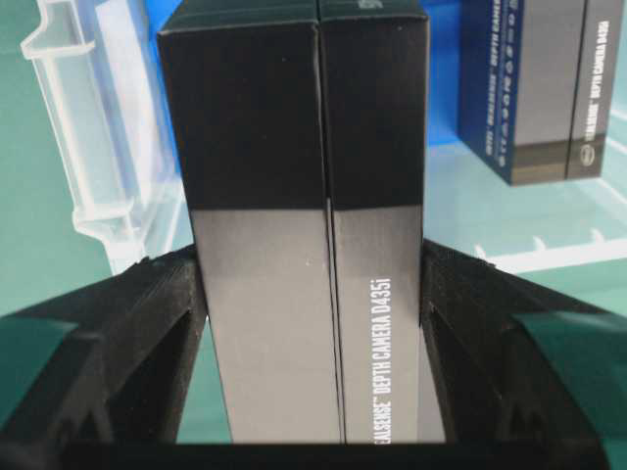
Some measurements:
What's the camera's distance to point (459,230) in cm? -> 33.8
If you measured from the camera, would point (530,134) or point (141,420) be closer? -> point (141,420)
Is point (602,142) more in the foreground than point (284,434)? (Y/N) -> N
